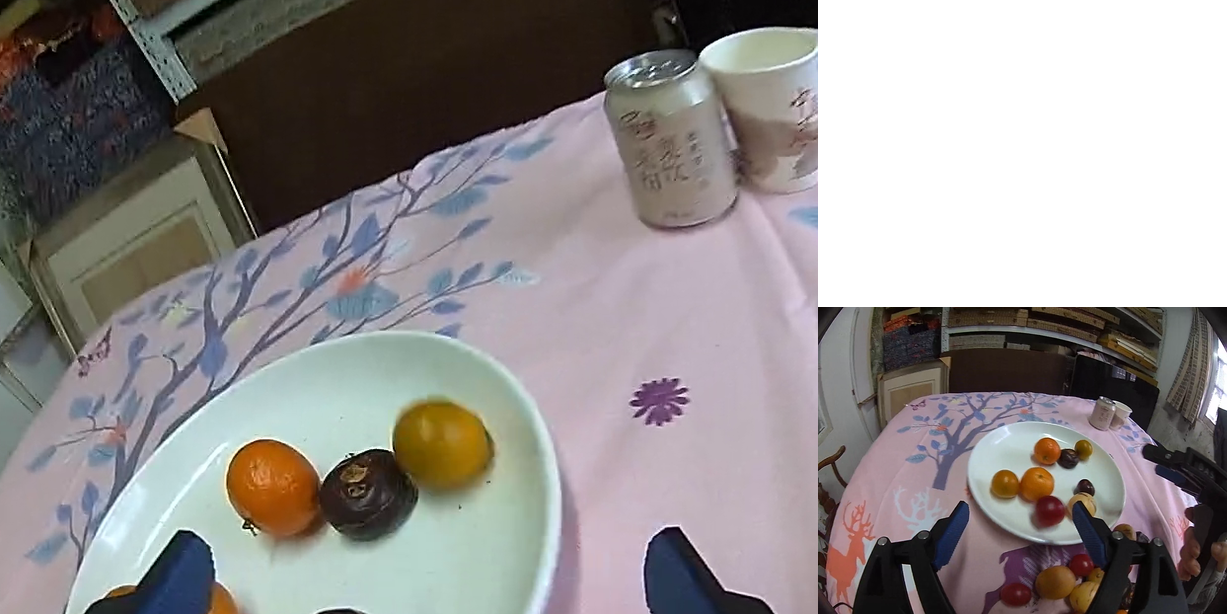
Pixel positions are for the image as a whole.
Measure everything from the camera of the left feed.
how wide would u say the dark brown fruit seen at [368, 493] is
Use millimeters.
The dark brown fruit seen at [368, 493]: about 39 mm.
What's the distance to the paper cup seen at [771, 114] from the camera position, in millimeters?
Estimated at 268 mm.
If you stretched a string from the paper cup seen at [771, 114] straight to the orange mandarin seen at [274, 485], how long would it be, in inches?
12.3 in or so.
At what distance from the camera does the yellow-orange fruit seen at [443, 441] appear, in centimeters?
23.6 cm or so.
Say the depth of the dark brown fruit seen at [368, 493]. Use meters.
0.244 m.
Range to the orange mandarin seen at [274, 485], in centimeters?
I'd say 25.2 cm.
